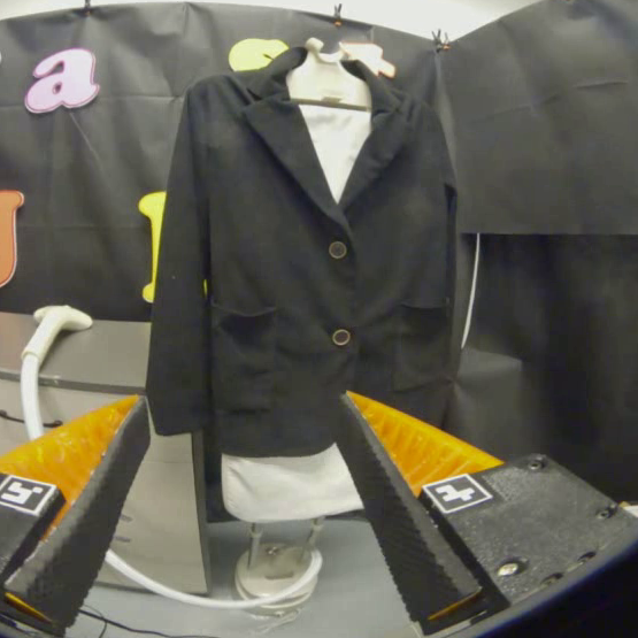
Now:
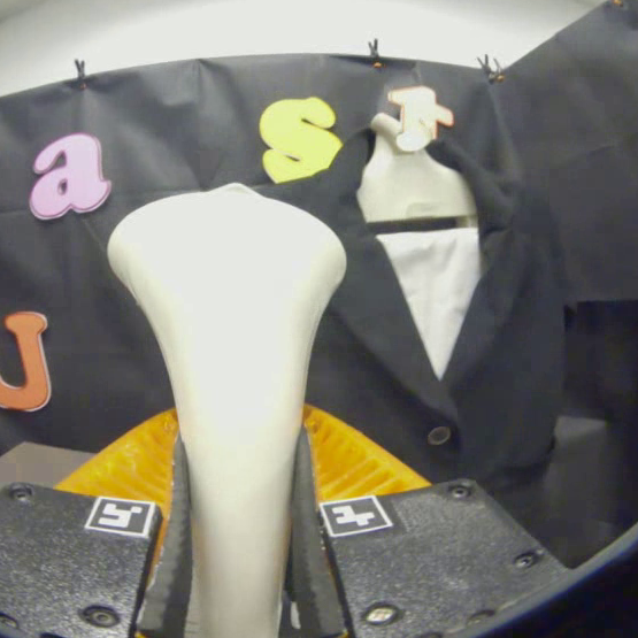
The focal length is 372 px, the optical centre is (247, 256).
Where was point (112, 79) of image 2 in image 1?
[112, 11]
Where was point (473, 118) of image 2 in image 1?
[414, 76]
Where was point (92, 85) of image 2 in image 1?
[94, 13]
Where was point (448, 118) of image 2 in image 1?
[390, 71]
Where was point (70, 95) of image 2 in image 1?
[75, 20]
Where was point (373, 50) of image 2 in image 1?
[336, 12]
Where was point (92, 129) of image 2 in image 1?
[89, 46]
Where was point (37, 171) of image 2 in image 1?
[36, 76]
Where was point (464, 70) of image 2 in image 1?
[416, 39]
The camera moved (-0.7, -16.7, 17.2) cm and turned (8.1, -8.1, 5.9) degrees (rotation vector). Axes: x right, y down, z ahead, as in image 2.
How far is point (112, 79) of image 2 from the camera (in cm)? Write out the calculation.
In image 1: (112, 11)
Lens distortion: too large to triangulate
Depth by eye ≈ 82.1 cm
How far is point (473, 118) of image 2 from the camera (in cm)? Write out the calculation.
In image 1: (414, 76)
Lens distortion: too large to triangulate
Depth by eye ≈ 81.7 cm
